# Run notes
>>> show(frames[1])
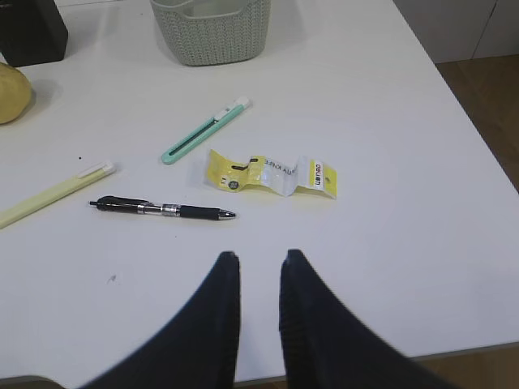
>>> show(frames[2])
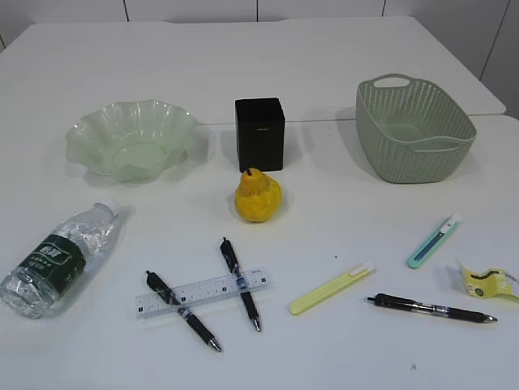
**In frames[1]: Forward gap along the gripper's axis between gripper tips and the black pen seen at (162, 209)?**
0.24 metres.

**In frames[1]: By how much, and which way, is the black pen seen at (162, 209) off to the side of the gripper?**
Left 0.09 metres.

